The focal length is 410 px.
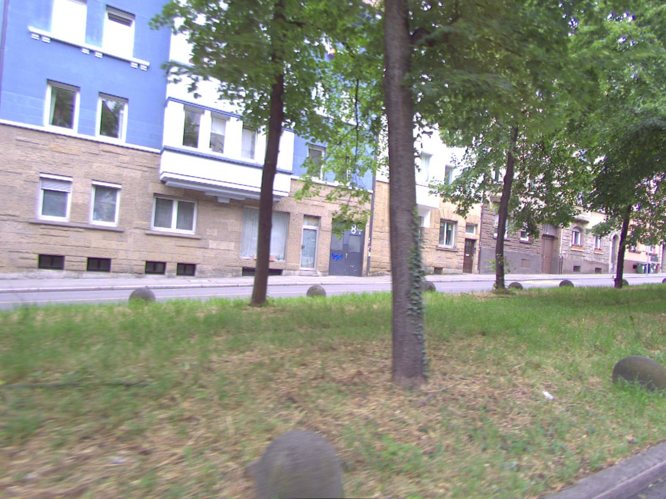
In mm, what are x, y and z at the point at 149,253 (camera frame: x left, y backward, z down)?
(7366, -16492, 133)

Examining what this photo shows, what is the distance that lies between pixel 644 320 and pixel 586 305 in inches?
56.5

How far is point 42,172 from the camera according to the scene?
14.7 metres

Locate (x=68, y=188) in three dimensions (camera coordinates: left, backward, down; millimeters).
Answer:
(9809, -15229, -2182)

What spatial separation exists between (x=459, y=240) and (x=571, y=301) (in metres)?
15.7

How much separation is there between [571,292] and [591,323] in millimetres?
6075

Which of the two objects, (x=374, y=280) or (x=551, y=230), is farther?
(x=551, y=230)

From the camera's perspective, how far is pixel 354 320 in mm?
6151

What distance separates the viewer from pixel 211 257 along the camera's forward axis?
698 inches

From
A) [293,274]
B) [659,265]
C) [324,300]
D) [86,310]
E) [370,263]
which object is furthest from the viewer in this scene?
[659,265]

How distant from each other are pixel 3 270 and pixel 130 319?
1240 centimetres

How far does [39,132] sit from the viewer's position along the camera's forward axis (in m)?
14.7

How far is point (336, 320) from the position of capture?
6513 mm

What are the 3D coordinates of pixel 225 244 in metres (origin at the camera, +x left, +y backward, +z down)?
(4.73, -18.02, -0.21)

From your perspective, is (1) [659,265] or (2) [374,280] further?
(1) [659,265]

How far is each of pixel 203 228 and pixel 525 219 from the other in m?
12.5

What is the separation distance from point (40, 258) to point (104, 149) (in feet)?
14.8

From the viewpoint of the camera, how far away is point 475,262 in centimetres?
2631

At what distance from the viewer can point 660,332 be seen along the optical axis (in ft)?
21.0

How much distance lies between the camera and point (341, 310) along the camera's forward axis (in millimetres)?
7557

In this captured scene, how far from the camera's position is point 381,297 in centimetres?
911

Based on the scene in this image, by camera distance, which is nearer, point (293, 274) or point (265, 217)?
point (265, 217)

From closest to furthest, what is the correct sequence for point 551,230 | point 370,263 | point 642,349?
point 642,349, point 370,263, point 551,230
